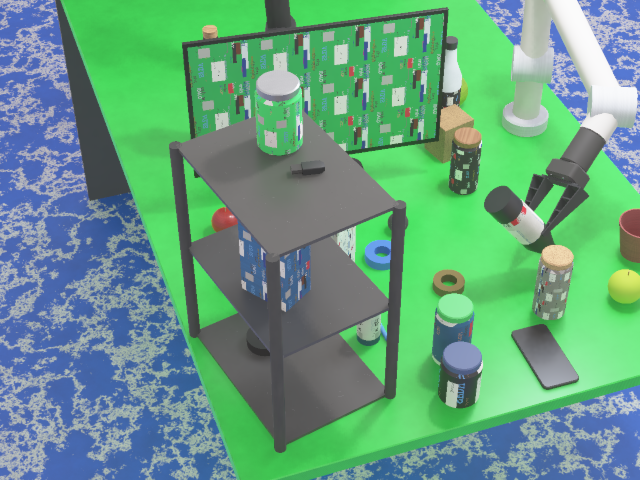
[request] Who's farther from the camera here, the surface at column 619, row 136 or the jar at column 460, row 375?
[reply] The surface at column 619, row 136
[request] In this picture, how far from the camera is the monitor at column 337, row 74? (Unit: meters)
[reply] Roughly 2.43 metres
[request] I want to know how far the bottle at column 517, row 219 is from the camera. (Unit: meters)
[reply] Roughly 2.30 metres
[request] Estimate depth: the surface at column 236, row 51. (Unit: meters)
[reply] Roughly 2.34 metres
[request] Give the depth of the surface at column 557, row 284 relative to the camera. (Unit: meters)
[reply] Roughly 2.27 metres
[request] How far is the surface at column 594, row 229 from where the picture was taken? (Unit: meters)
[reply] Roughly 2.53 metres
